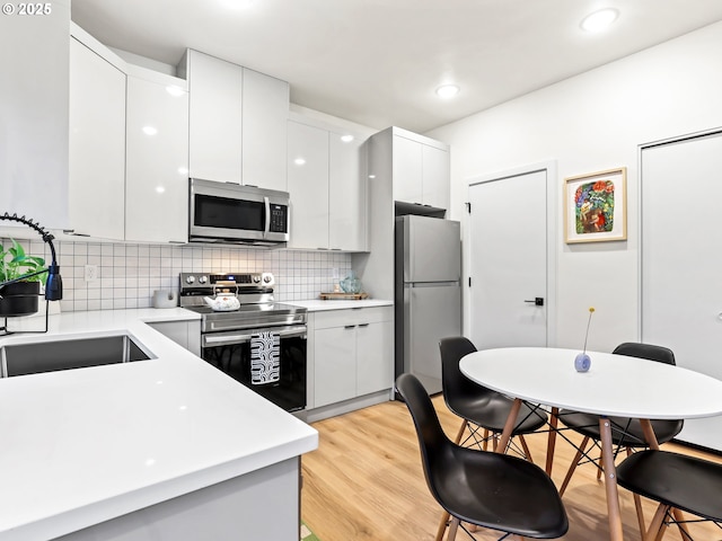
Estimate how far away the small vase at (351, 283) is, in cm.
381.0
